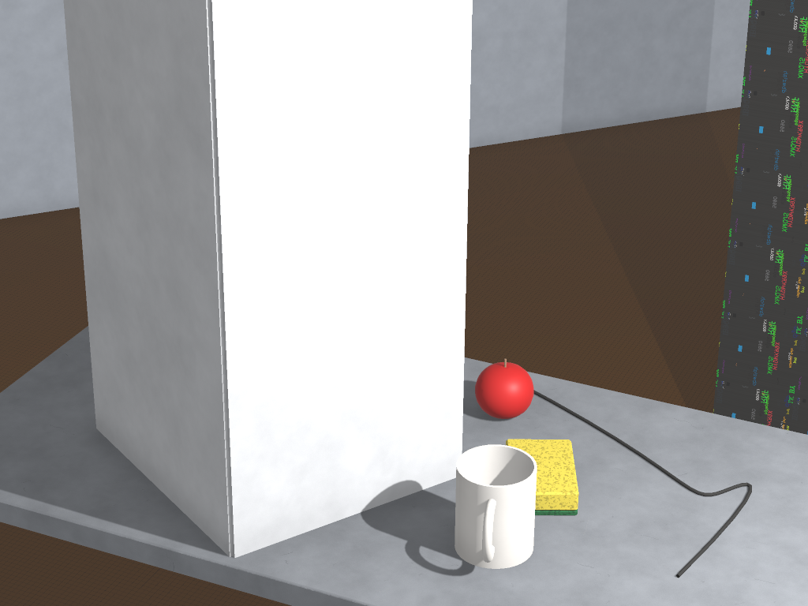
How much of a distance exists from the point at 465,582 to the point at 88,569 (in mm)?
1606

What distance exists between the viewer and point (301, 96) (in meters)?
1.860

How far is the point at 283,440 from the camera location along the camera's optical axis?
201.6 centimetres

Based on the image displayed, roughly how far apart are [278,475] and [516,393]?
35.7 centimetres

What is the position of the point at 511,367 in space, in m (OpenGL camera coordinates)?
(0.126, -0.075, -2.279)

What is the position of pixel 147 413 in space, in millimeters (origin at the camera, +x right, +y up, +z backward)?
(-279, -121, -2130)

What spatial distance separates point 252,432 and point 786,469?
627mm

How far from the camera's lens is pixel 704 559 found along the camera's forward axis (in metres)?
2.042

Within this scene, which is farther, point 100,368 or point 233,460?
point 100,368

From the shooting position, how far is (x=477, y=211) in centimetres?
484.9

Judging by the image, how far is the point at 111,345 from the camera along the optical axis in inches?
85.33

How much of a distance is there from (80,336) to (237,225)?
2.162 ft

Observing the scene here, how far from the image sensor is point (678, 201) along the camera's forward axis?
490.7 centimetres

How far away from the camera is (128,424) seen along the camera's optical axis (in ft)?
7.173

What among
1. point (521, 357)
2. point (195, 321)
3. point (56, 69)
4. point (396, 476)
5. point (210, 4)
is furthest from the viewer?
point (56, 69)

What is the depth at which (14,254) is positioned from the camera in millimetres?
4614

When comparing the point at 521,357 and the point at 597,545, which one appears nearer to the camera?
the point at 597,545
